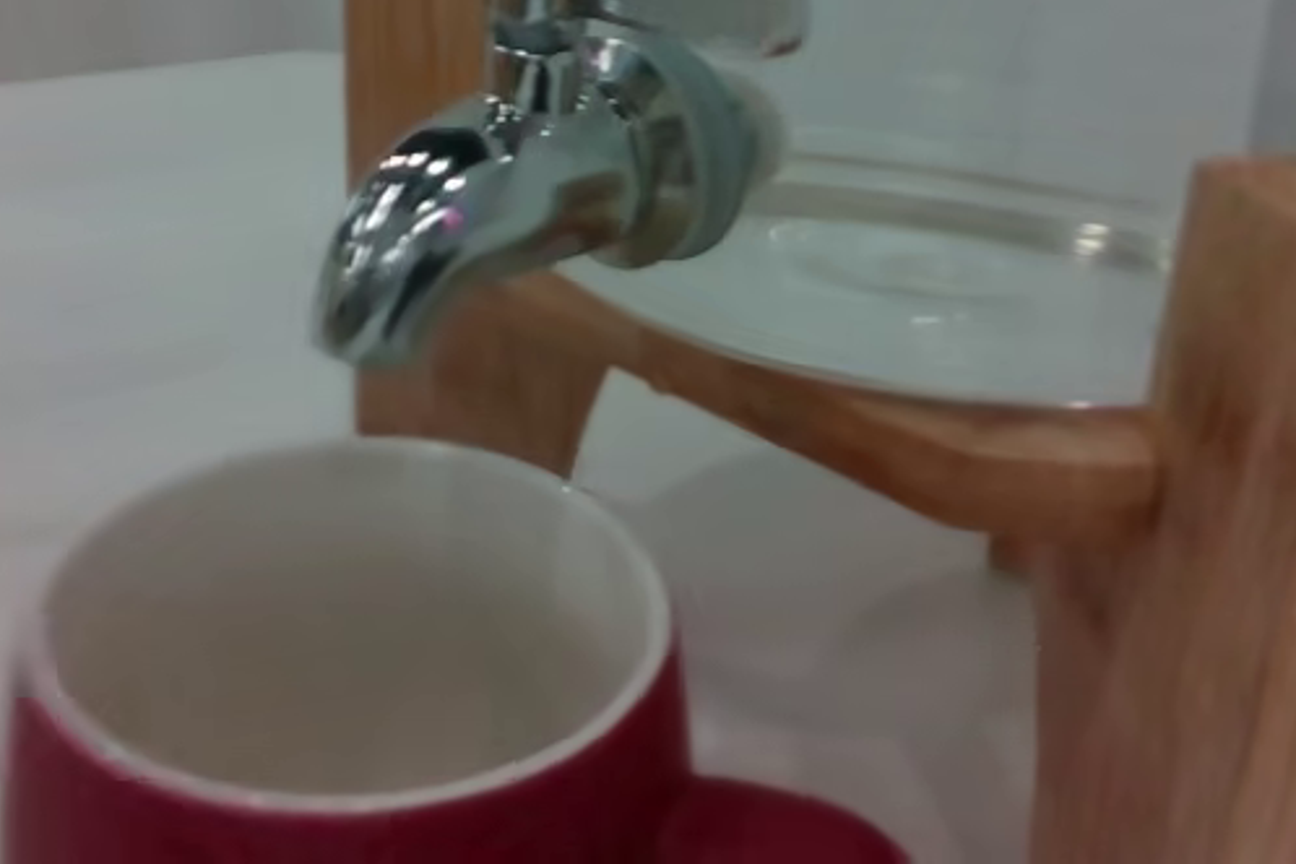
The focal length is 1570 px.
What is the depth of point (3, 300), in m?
0.481
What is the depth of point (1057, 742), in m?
0.246
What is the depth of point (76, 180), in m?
0.578
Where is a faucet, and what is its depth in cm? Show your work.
Pixel: (534, 152)
Edge pixels: (462, 102), (718, 241)
Apparent size = √((718 - 462)² + (241 - 102)²) = 291 px
Actual size ≈ 4.1 cm
Depth = focal length · actual size / apparent size = 1570 · 4.1 / 291 = 22.1 cm
